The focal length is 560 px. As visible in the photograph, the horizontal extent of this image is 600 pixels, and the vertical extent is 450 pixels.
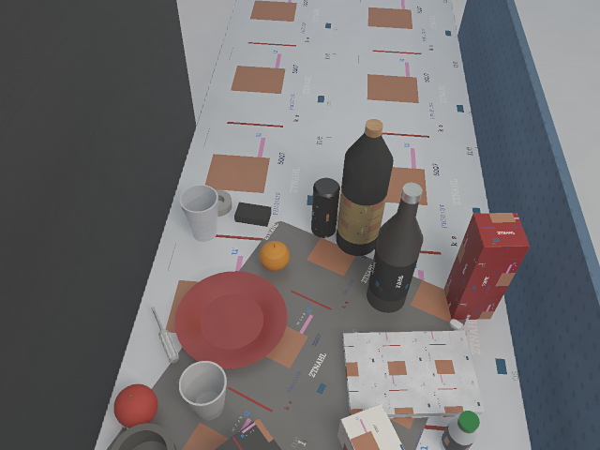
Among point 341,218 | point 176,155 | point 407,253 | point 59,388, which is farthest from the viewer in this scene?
point 176,155

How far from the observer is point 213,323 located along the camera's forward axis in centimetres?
104.0

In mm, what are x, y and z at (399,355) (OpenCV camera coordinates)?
(177, 232, 990)

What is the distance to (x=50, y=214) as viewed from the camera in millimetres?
1202

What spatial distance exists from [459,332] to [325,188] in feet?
1.204

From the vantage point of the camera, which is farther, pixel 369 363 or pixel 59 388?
pixel 59 388

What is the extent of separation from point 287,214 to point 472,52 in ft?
3.163

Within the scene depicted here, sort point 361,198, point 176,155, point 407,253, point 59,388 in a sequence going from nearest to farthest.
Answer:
1. point 407,253
2. point 361,198
3. point 59,388
4. point 176,155

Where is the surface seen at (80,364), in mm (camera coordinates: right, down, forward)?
(-558, 354, 1418)

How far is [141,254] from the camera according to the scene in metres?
1.832

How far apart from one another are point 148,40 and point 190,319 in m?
1.066

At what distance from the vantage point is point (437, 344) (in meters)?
1.005

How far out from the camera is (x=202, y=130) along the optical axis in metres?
1.400

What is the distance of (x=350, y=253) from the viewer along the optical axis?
115.2 centimetres

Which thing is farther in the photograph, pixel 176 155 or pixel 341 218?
pixel 176 155

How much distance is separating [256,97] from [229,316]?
0.677m

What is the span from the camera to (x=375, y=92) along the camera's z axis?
4.970 feet

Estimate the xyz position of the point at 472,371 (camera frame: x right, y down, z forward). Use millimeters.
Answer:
(300, 256, 973)

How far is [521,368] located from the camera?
3.792ft

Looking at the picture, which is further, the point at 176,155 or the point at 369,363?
the point at 176,155

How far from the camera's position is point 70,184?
1.288 meters

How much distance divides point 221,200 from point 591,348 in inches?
30.37

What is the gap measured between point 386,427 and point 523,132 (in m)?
0.751
